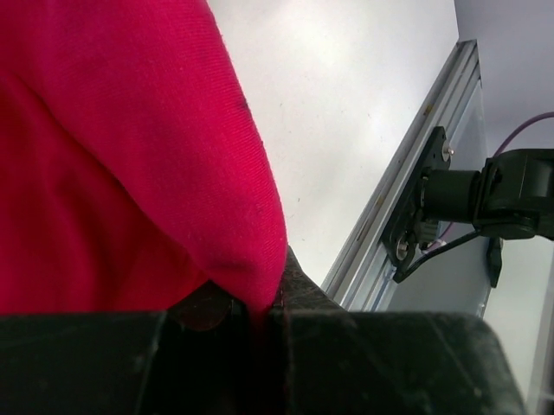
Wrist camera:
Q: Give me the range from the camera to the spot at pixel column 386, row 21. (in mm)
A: 326
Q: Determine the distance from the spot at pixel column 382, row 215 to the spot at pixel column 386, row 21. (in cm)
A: 19.2
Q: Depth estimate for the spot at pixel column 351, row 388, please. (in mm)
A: 30
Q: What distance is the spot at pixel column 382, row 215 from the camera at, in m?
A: 0.356
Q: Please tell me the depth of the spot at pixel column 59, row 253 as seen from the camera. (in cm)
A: 14.1
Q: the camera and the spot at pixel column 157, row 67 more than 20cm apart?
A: nope
